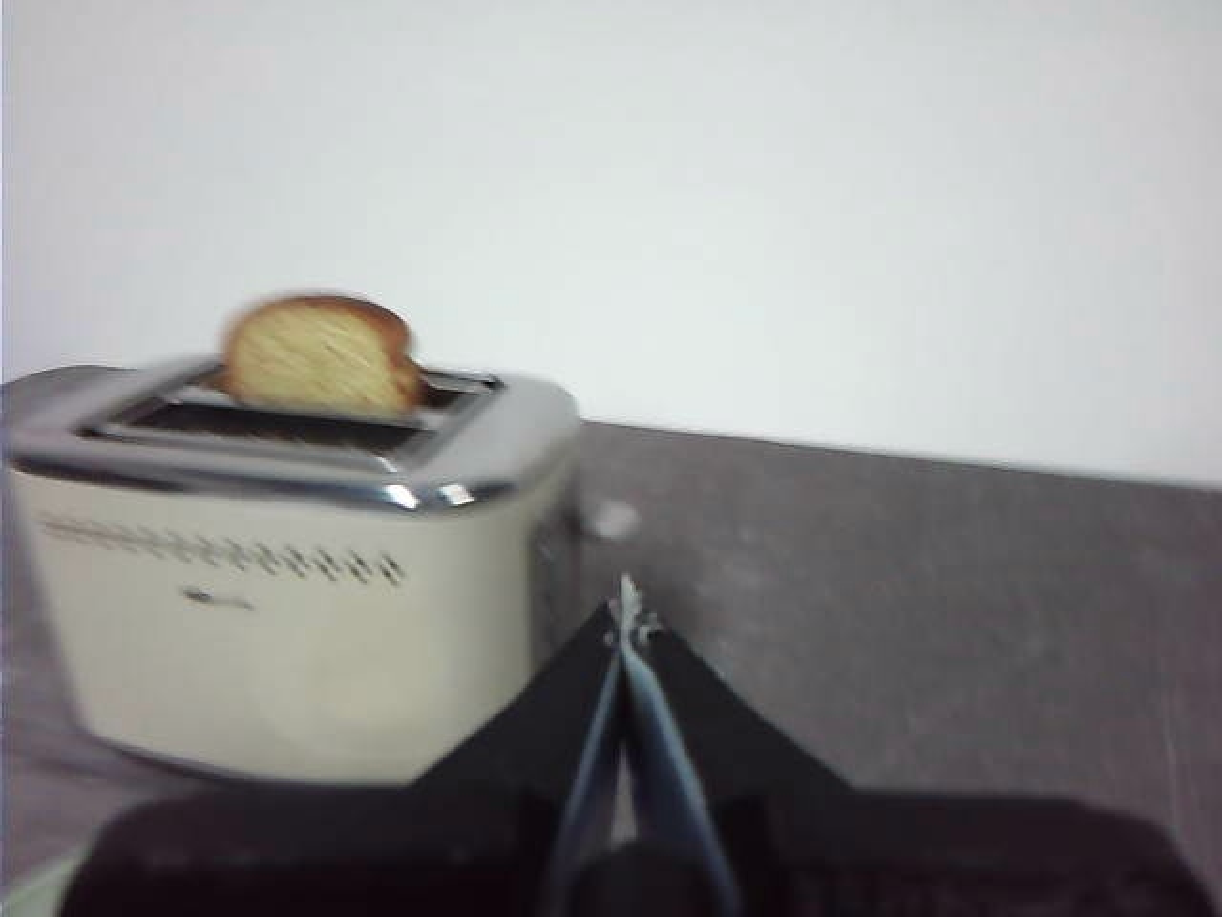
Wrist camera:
1. Based on the image, is the toaster more than 3 in across?
Yes
2. In camera-relative terms, what left/right, up/down and forward/back movement carries the bread at (298,352) to the position of the toaster at (308,597)? [inches] Use signs: + is right and up and forward.
[1.1, -4.2, -2.4]
